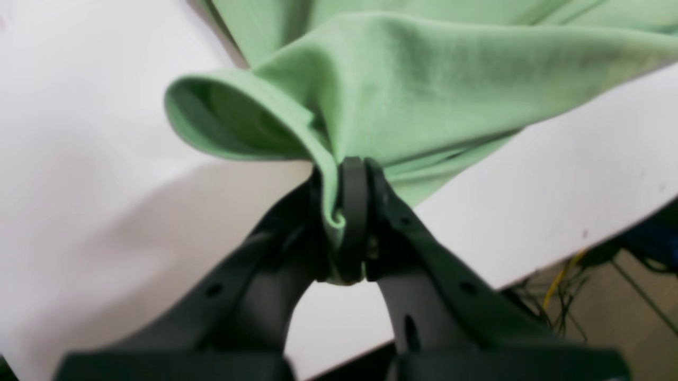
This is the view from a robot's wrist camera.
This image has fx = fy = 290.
Query: Identify the one closer to the camera: pixel 166,139 or pixel 349,279.
Result: Should be pixel 349,279.
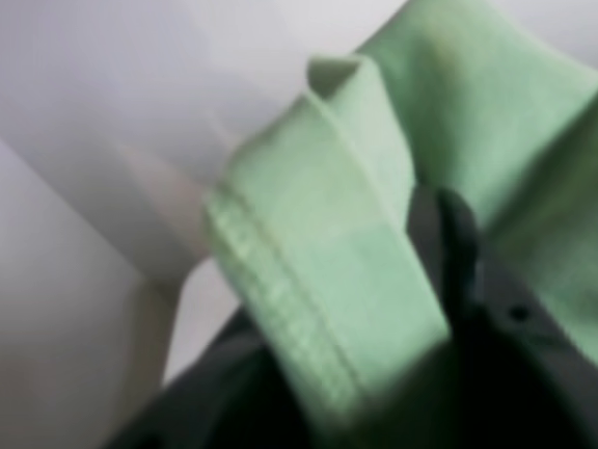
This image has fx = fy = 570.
Query: Identify the one closer to the camera: pixel 196,390 or pixel 79,351.
Result: Should be pixel 196,390.
